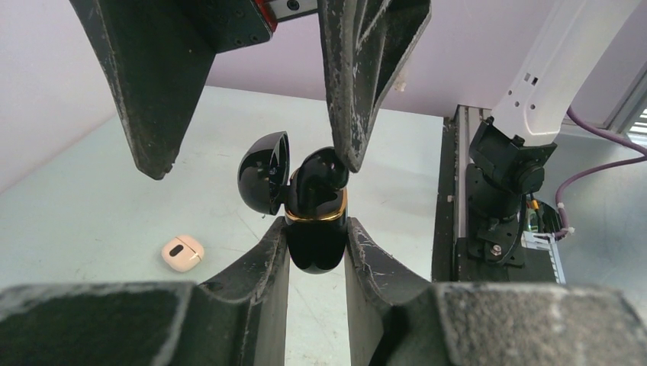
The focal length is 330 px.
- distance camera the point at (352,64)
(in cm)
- Approximately 9.3 cm.
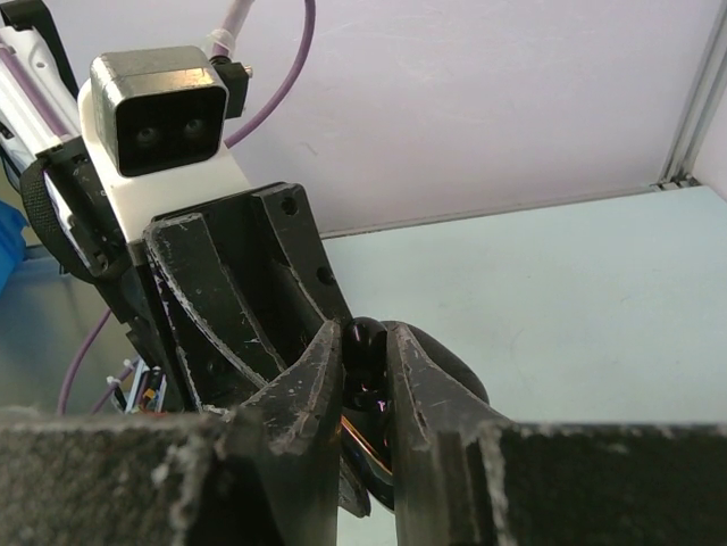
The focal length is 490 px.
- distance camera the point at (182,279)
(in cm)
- Approximately 17.6 cm.
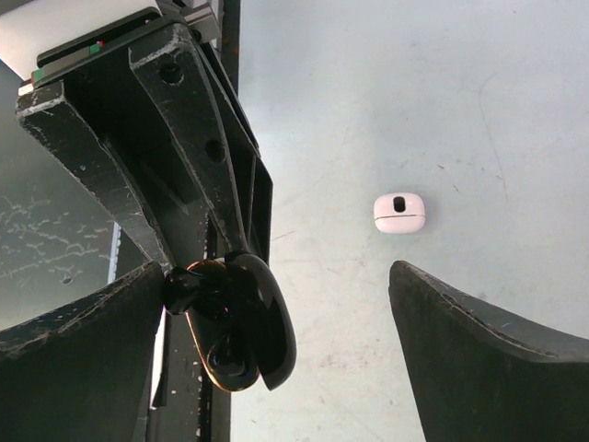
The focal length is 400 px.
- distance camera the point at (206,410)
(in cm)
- Approximately 42.5 cm.
